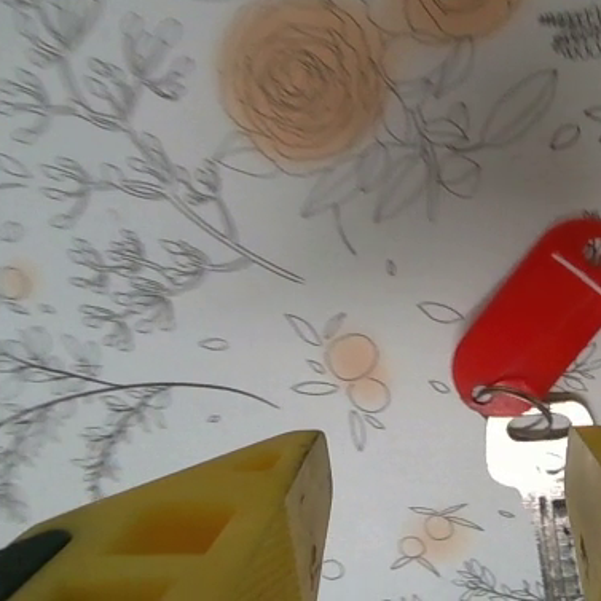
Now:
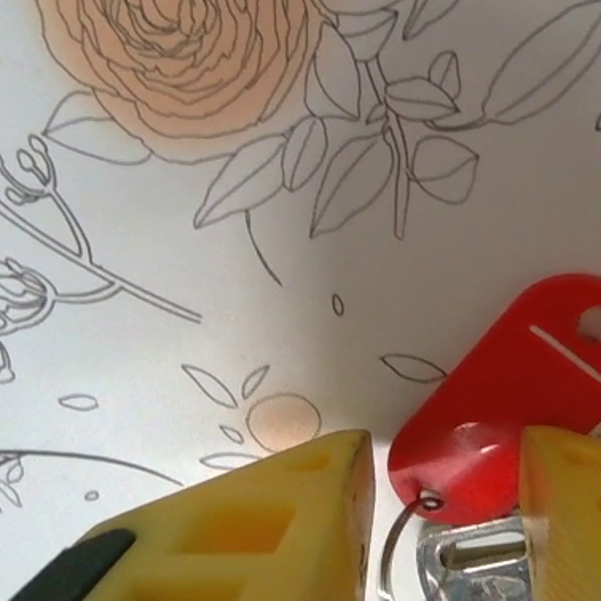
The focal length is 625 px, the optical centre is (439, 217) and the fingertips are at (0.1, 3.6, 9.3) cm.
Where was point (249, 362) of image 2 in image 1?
[331, 311]
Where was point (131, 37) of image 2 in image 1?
[274, 99]
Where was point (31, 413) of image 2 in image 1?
[180, 353]
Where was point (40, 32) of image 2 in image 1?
[221, 98]
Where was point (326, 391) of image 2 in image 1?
[382, 331]
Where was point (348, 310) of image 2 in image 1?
[398, 271]
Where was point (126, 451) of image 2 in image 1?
[242, 382]
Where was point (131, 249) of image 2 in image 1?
[261, 233]
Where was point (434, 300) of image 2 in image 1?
[454, 263]
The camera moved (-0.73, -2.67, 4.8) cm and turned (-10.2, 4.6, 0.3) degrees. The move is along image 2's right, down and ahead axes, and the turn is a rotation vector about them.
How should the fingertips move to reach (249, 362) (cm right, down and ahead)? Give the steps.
Same point in image 1: (331, 311)
Lens distortion: small
With the camera's turn undone = (331, 311) rotated by (10.2, -4.6, -0.3) degrees = (280, 200)
Disparity in y = 200 − 362 = -162 px
Pixels from centre = 200 − 217 = -17 px
Depth = (focal length × move down − pixels from centre × move ahead) ÷ disparity = (625 × (-2.67) − (-17) × 4.8) ÷ (-162) = (-1668.75 − (-81.6)) ÷ (-162) = -1587.15 ÷ (-162) = 9.8 cm
Right of the camera = (x − centre x) × depth ÷ focal length = (249 − 439) × 9.8 ÷ 625 = -3.0 cm
Down from the camera = (y − centre y) × depth ÷ focal length = (362 − 217) × 9.8 ÷ 625 = 2.3 cm
Offset = (right, down, depth) − fingertips = (-3.0, 2.3, 9.8) − (0.1, 3.6, 9.3) = (-3.1, -1.3, 0.5) cm
Between the fingers? maybe
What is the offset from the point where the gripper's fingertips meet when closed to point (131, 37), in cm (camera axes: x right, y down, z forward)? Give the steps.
Same point in image 1: (274, 99)
Lens distortion: small
With the camera's turn undone = (274, 99) rotated by (10.2, -4.6, -0.3) degrees = (208, -25)
Disparity in x = 208 − 131 = 77 px
Pixels from centre = 208 − 439 = -231 px
Depth = (focal length × move right − pixels from centre × move ahead) ÷ disparity = (625 × (-0.73) − (-231) × 4.8) ÷ 77 = (-456.25 − (-1108.8)) ÷ 77 = 652.55 ÷ 77 = 8.5 cm
Right of the camera = (x − centre x) × depth ÷ focal length = (131 − 439) × 8.5 ÷ 625 = -4.2 cm
Down from the camera = (y − centre y) × depth ÷ focal length = (37 − 217) × 8.5 ÷ 625 = -2.4 cm
Offset = (right, down, depth) − fingertips = (-4.2, -2.4, 8.5) − (0.1, 3.6, 9.3) = (-4.3, -6.0, -0.8) cm
Between the fingers? no
